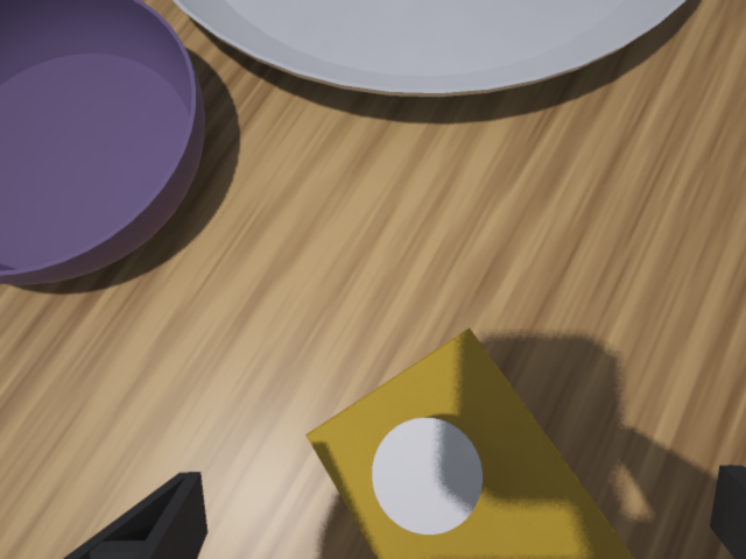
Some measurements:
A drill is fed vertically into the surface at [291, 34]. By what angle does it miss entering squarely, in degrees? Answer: 0
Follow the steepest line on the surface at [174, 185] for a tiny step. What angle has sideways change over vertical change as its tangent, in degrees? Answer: 3
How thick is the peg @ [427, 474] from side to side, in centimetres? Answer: 2
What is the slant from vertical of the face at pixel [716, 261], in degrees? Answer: 90
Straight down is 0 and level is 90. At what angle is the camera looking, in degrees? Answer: 18
